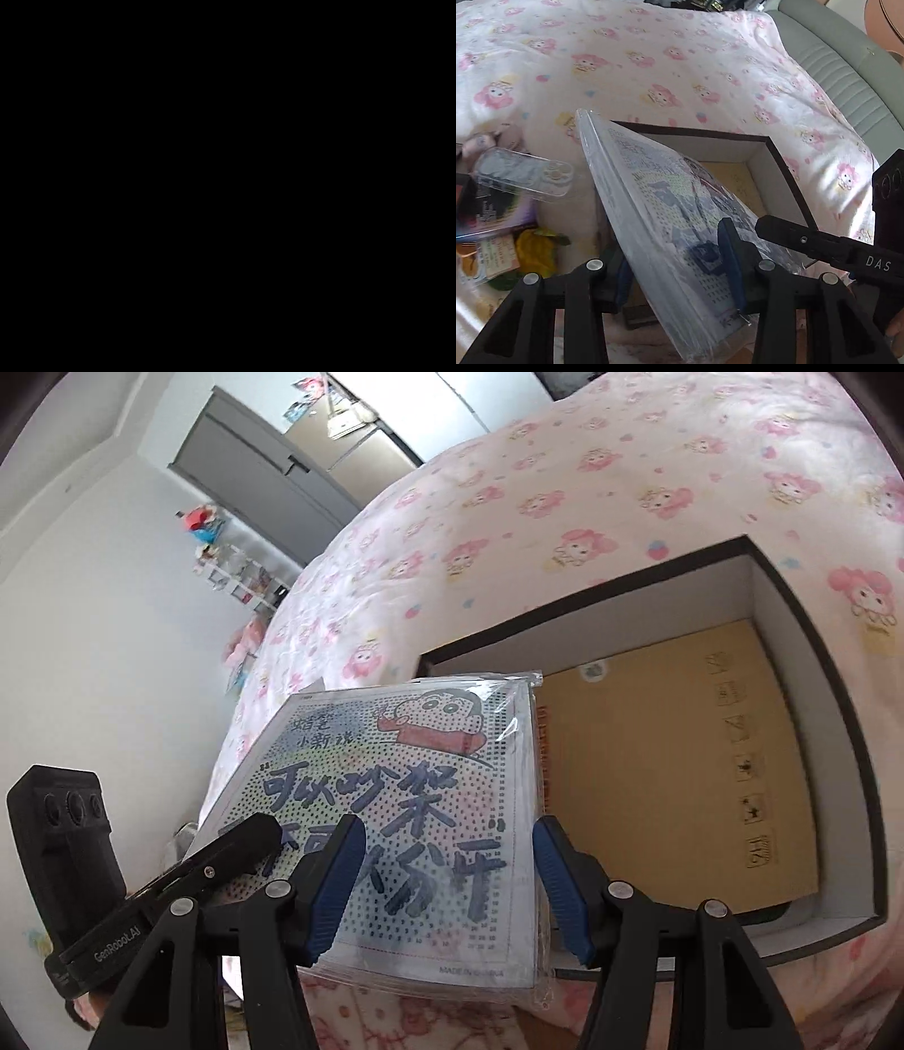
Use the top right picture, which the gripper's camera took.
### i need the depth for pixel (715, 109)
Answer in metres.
I'd estimate 0.543 metres.

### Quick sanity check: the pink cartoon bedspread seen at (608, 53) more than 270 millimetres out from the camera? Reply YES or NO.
YES

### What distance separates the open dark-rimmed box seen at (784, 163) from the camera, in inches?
About 14.0 inches.

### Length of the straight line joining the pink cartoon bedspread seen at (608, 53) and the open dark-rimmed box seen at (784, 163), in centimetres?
I get 49.8 centimetres.

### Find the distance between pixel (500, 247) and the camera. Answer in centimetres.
It's 19.0 centimetres away.

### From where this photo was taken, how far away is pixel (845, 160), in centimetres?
49.9 centimetres or so.

